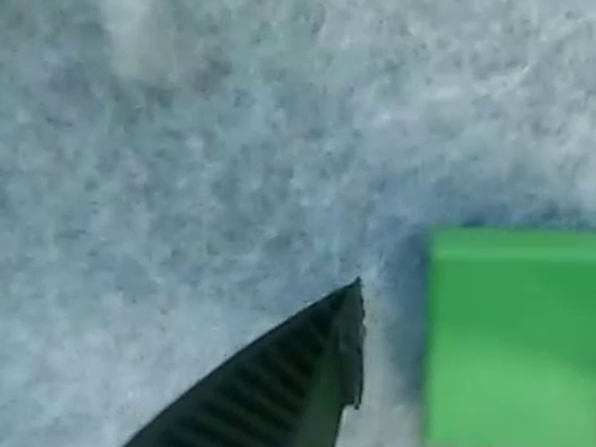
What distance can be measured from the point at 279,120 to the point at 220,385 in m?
0.040

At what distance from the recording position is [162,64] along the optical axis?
0.387 ft

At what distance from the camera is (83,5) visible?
0.386 ft

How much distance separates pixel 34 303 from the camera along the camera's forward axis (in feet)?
0.452

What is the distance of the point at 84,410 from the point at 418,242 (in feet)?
0.227

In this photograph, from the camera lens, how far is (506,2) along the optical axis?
0.342 ft

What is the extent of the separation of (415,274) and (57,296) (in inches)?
2.42

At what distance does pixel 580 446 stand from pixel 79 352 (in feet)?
0.283

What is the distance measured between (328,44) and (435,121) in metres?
0.020

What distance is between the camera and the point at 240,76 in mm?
116

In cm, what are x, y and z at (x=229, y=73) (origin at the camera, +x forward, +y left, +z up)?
(11.6, 1.0, 2.3)

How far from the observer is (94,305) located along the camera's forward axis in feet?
0.445

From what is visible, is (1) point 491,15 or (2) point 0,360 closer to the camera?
(1) point 491,15

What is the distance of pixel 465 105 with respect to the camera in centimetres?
11.1

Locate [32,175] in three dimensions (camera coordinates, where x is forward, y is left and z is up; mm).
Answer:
(129, 43, 8)

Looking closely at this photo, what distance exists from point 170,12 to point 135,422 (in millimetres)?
74

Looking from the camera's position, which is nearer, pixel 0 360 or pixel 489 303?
pixel 489 303

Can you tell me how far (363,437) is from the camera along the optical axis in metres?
0.136

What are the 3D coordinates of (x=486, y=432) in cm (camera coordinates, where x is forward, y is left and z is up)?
(11.9, -3.0, -3.3)

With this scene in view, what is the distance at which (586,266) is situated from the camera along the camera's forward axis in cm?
10.6

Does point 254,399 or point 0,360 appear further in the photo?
point 0,360
